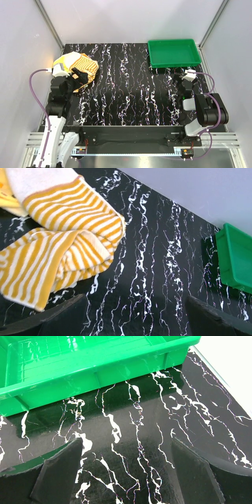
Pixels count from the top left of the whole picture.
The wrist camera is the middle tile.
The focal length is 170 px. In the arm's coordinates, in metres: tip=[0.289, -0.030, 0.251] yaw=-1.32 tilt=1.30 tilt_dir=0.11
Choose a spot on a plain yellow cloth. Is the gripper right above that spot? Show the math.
Plain yellow cloth: at (3, 198)
Spot straight below the gripper: (80, 326)
Offset right in the image ≈ -0.185 m
Offset up in the image ≈ 0.230 m
Image right, in the arm's axes = (cos(yaw), sin(yaw)) = (cos(-1.32), sin(-1.32)) = (0.248, -0.969)
Image up, in the arm's axes = (-sin(yaw), cos(yaw)) = (0.969, 0.248)
Move = offset right × image right + offset up × image up = -0.185 × (0.248, -0.969) + 0.230 × (0.969, 0.248) = (0.177, 0.236) m
Goal = tip + move = (0.289, -0.030) + (0.177, 0.236) = (0.466, 0.206) m
Distance to move = √(0.177² + 0.236²) = 0.295 m
Lined up (within 0.02 m)? 0.295 ≥ 0.02, so no
